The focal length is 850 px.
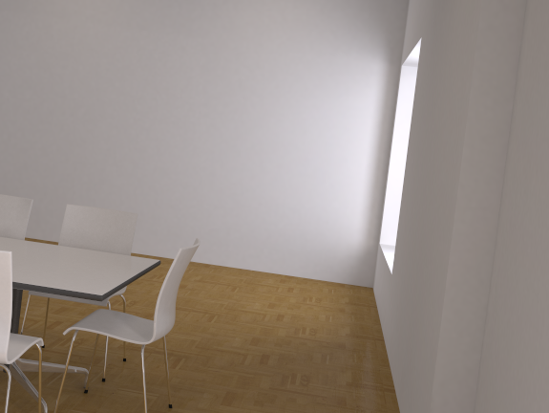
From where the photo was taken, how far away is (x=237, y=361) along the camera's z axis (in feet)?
18.7

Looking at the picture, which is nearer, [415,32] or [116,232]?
[116,232]

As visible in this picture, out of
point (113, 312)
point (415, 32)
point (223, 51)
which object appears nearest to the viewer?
point (113, 312)

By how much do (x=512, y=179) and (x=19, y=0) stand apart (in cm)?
769

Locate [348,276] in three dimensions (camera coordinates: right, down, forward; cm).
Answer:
(81, 78, 962)

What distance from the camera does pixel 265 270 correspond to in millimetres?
9692

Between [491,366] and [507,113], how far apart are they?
1.07m

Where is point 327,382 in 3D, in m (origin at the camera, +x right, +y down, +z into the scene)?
(0.33, 1.11, 5.50)

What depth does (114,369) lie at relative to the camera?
5118 millimetres

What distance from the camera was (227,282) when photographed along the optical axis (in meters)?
8.69

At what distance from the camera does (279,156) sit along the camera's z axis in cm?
959

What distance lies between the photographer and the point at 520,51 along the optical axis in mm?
3684

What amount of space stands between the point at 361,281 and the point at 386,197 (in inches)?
39.8

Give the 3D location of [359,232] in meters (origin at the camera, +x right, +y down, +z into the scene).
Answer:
(0.94, 0.29, 9.58)

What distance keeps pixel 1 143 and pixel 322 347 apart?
527 centimetres

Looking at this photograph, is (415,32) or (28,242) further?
(415,32)

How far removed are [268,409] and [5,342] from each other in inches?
72.9

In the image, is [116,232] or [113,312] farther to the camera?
[116,232]

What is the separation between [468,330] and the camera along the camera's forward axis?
12.5 ft

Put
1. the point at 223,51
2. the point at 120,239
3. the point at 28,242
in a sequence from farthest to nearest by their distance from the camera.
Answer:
1. the point at 223,51
2. the point at 120,239
3. the point at 28,242

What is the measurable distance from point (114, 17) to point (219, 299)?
3.83 m

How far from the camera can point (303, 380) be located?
547 cm

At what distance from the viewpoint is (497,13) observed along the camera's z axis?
3.70 meters
